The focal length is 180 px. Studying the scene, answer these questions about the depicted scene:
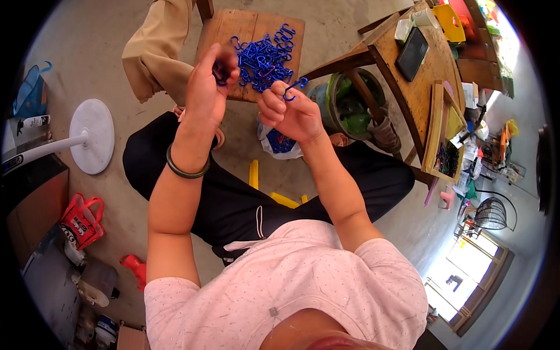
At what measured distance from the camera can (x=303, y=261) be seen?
0.749 ft

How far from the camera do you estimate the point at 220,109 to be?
0.243m

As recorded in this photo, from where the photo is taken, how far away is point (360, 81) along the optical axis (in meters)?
0.472

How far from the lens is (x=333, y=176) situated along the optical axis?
0.341 metres

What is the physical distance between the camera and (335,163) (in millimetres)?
340

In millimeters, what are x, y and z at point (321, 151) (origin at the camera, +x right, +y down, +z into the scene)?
(84, -36, 332)

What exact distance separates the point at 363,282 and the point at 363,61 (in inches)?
19.41

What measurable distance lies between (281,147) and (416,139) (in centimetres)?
55.4

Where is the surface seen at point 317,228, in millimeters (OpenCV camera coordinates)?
(94, 135, 402)

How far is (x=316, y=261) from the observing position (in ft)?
0.729

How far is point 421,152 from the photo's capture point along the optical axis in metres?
0.433

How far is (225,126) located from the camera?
2.375 feet

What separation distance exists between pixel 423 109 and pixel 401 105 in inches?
4.02

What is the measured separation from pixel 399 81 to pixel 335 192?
0.324 meters

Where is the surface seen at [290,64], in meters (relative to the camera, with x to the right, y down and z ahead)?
(0.036, -0.298, 0.438)

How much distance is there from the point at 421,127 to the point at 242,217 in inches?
22.21

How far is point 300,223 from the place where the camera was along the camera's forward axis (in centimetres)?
39.8
